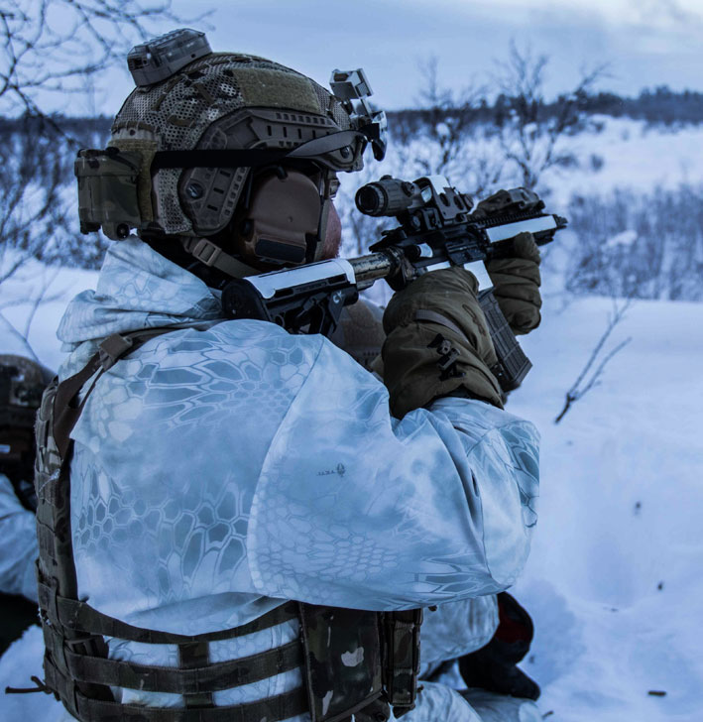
I'd like to know the distance between the rifle located at (404, 259) and the tactical glove located at (437, 343). Use meters. Tell me briefly.
=> I get 0.34 m.
Need to know the nearer one: the rifle located at (404, 259) or the combat helmet located at (227, 154). Tell me briefly.
=> The combat helmet is closer.
I'm curious how wide the camouflage helmet cover located at (223, 124) is. Use meters. Tell me briefly.
=> 0.23 m
Is the headset ear cup located at (282, 220) more than 0.04 m in width?
=> Yes.
Is the breadth of the combat helmet located at (227, 154) smaller than 0.7 m?
=> Yes.
Ignore everything else; how wide is the tactical glove located at (437, 343) (meters)? Tell me briefly.
=> Probably around 0.13 m.
